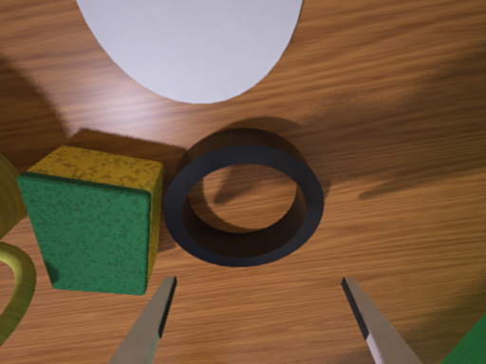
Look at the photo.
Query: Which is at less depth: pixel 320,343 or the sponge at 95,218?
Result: the sponge at 95,218
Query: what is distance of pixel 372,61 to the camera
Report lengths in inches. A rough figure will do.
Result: Its depth is about 5 inches.
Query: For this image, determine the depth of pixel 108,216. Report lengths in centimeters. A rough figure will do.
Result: It's 12 centimeters away.
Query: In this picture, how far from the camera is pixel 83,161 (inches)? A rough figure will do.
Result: Its depth is about 5 inches.
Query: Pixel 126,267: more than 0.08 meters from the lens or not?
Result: Yes
